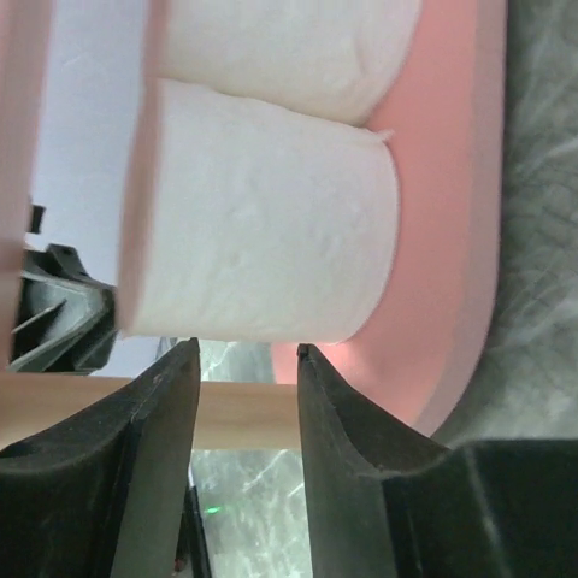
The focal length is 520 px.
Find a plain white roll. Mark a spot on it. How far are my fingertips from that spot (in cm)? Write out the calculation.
Where the fingertips would meet: pixel (245, 352), depth ≈ 14.9 cm
Plain white roll: pixel (269, 229), depth ≈ 20.0 cm
Ahead = object depth − fingertip depth = 20.0 − 14.9 = 5.1 cm
Right of the fingertips ≈ 0.7 cm
Down from the fingertips ≈ -4.0 cm
Total distance = √(ahead² + right² + down²) = √(5.1² + 0.7² + (-4.0)²) = 6.5 cm
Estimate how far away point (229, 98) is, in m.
0.21
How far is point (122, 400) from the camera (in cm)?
9.8
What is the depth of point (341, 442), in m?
0.08
